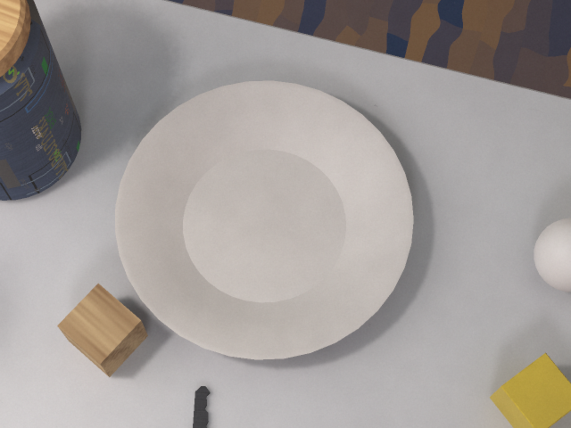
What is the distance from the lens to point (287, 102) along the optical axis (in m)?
0.595

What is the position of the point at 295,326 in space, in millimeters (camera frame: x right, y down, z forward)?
(5, 59, 552)

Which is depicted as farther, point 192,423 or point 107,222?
point 107,222

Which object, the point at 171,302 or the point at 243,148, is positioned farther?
the point at 243,148

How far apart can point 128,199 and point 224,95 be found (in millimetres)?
81

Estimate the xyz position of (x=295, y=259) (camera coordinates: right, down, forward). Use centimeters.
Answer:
(0.6, 2.5, 57.5)

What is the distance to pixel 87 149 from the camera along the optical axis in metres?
0.601

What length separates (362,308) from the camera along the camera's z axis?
21.63 inches

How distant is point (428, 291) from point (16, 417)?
0.230m

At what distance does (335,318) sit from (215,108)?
5.47 inches

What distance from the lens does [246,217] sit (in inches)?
22.96

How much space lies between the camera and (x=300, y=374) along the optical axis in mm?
556

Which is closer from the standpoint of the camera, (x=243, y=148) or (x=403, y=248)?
(x=403, y=248)

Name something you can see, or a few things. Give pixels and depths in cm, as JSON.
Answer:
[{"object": "block", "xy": [103, 330], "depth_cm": 53.0}]

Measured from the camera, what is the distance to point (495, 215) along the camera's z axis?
59.0 centimetres

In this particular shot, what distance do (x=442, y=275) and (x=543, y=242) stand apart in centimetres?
5.9

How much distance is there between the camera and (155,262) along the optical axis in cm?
56.3

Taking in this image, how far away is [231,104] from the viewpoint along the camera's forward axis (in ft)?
1.948
